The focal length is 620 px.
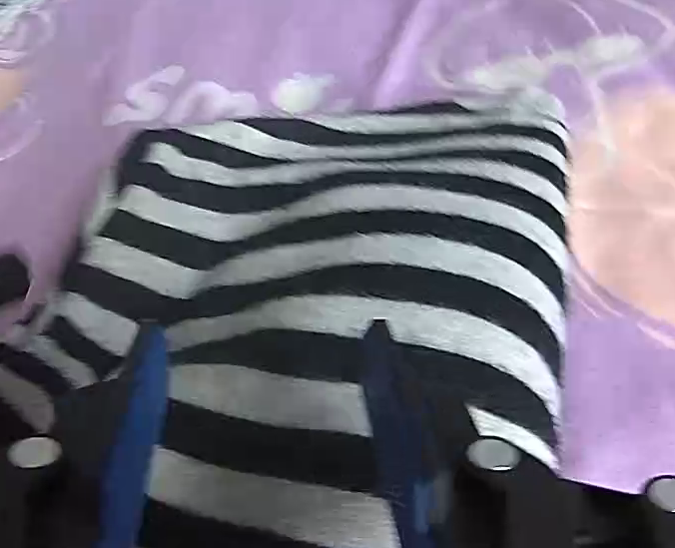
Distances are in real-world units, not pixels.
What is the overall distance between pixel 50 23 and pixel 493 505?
2.353 ft

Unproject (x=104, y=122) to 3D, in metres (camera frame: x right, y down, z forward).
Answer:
(-0.168, -0.107, 0.410)

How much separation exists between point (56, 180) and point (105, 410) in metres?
0.33

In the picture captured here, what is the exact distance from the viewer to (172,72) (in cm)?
43.4

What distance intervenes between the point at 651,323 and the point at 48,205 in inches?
13.36

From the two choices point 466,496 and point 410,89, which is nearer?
point 466,496

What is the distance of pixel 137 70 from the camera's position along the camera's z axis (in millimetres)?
450

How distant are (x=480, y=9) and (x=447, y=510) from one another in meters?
0.40

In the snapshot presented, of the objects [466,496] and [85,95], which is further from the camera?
[85,95]

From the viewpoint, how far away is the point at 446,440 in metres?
0.09

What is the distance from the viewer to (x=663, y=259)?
0.794 ft

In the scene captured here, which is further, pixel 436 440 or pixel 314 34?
pixel 314 34

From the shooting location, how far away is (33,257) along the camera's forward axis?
1.053 ft

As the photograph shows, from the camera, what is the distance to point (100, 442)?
0.264 ft

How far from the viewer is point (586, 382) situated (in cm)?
21.8

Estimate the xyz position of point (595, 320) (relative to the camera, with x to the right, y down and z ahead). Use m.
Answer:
(0.105, 0.022, 0.235)

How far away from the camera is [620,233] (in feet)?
0.84

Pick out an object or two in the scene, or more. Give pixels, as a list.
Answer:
- striped garment (341, 262)
